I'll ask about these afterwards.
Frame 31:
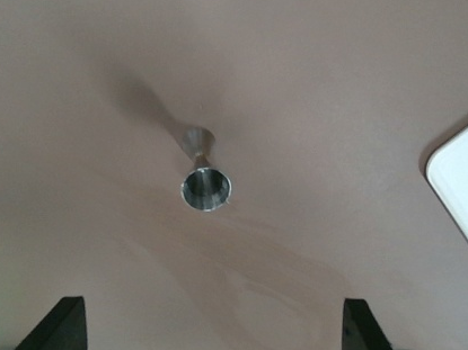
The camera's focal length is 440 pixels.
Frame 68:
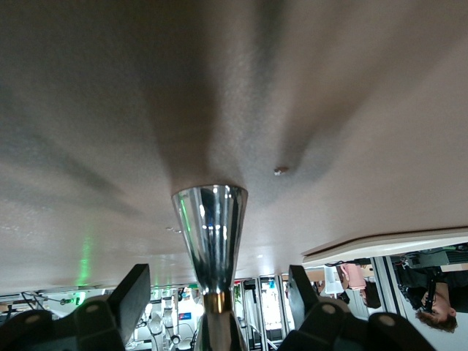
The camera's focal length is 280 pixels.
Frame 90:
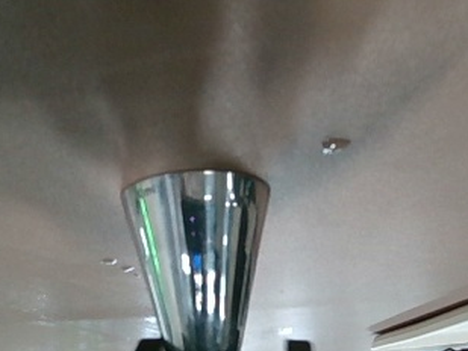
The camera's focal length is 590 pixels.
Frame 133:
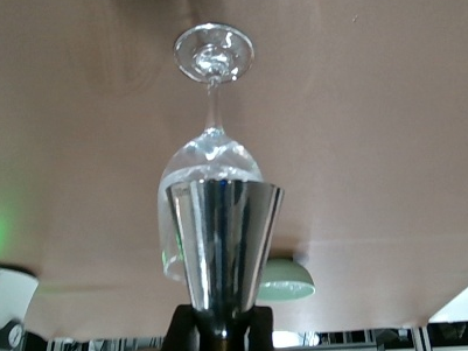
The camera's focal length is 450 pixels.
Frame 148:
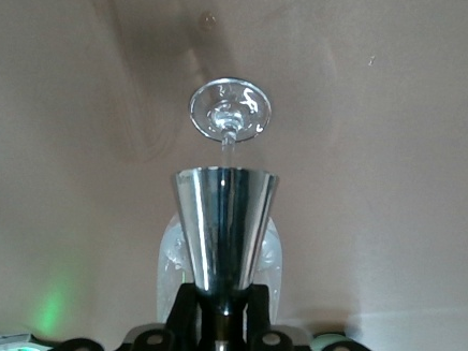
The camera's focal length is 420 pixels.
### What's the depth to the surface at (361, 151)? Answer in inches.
15.3 in

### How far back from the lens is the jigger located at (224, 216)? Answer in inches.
5.6 in

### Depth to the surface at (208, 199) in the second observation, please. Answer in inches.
5.4 in

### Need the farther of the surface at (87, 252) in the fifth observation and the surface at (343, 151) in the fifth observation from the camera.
the surface at (87, 252) in the fifth observation

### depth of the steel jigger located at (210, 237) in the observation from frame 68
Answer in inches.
5.4 in

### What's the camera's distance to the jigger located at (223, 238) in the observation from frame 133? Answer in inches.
5.7 in

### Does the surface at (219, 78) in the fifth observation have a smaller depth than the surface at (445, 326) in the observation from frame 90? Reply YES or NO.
YES

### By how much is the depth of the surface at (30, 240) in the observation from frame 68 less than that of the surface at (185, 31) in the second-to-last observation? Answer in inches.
6.2 in

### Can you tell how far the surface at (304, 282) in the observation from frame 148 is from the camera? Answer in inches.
23.3 in

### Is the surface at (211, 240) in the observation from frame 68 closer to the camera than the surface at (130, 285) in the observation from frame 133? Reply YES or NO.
YES

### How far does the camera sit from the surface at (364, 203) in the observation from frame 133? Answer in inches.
25.8 in

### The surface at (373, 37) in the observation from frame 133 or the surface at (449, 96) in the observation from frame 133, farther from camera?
the surface at (449, 96) in the observation from frame 133

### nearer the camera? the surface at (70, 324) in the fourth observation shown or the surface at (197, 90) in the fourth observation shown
the surface at (197, 90) in the fourth observation shown

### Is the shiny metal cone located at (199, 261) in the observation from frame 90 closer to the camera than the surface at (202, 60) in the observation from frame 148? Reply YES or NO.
YES

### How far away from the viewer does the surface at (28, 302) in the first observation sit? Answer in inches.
23.3 in

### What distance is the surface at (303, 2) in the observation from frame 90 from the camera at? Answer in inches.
3.4 in

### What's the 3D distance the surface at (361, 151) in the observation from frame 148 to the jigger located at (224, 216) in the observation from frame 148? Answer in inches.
10.9 in

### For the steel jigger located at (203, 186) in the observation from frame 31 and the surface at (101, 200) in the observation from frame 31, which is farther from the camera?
the surface at (101, 200) in the observation from frame 31

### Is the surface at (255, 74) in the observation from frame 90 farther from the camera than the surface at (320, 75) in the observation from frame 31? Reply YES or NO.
NO

